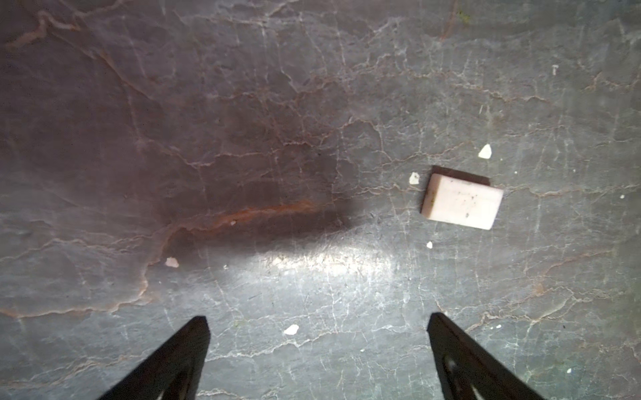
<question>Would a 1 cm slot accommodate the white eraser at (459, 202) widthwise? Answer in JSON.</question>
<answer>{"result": false}</answer>
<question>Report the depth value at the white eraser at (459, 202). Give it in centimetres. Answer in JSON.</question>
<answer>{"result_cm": 13.1}</answer>
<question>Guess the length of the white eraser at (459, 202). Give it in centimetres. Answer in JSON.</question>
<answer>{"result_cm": 4.6}</answer>
